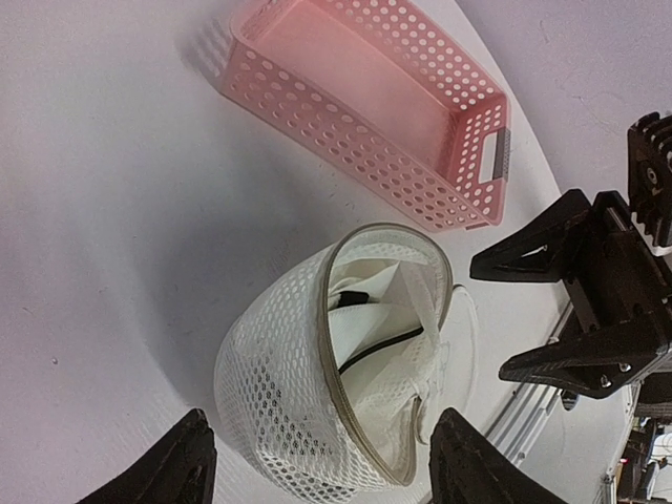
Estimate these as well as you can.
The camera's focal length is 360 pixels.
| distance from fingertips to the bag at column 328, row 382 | 2.4 cm |
